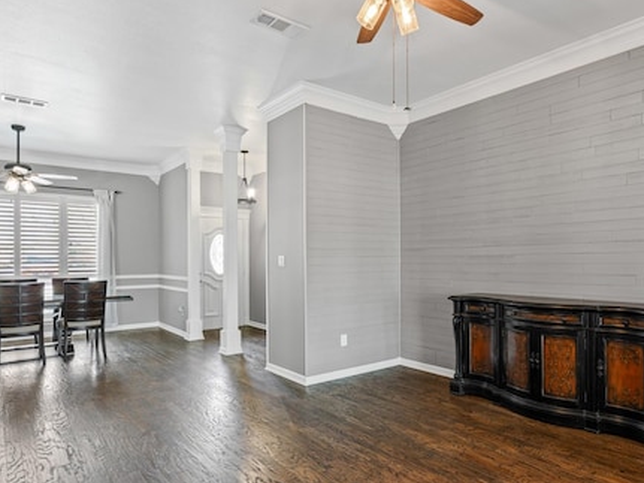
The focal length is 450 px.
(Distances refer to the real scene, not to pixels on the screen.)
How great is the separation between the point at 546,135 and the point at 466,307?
1.71m

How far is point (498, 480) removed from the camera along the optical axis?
7.96 ft

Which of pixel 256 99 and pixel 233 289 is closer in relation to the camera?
pixel 256 99

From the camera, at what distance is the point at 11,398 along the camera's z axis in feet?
14.9

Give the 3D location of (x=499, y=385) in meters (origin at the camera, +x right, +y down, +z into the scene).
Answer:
(1.55, 1.25, 3.69)

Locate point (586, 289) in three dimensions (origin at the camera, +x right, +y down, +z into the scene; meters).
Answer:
(2.22, 0.40, 3.48)

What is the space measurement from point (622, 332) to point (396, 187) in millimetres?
3019

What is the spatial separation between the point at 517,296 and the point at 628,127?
1636 mm

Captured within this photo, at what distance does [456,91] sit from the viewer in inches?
182

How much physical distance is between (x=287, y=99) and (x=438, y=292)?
2634 millimetres

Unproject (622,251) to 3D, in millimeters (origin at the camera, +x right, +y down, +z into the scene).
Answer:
(2384, 81, 3280)

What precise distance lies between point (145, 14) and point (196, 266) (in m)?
4.75

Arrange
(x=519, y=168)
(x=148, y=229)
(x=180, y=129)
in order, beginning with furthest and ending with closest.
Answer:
1. (x=148, y=229)
2. (x=180, y=129)
3. (x=519, y=168)

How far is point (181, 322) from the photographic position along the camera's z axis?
8.01 metres

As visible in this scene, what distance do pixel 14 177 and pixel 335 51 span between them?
4.73 metres

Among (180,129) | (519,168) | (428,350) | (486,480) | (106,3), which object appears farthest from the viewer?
(180,129)

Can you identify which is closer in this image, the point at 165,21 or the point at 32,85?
the point at 165,21

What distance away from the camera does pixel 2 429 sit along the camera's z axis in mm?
3714

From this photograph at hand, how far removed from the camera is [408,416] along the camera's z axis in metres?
3.54

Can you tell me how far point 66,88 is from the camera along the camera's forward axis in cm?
502

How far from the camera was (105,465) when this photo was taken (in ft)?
9.73

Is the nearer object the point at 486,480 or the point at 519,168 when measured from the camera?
the point at 486,480

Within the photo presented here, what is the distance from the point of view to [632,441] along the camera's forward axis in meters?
2.79
